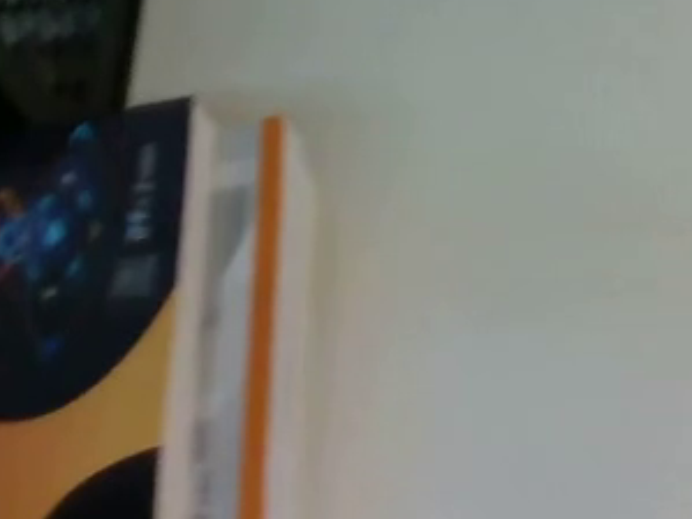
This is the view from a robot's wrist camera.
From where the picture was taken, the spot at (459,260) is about 452mm away.
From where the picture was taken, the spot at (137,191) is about 429mm away.
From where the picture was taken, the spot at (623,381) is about 416mm away.
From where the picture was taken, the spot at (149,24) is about 546mm away.
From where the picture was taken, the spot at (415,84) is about 496mm away.
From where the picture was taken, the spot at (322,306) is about 456mm away.
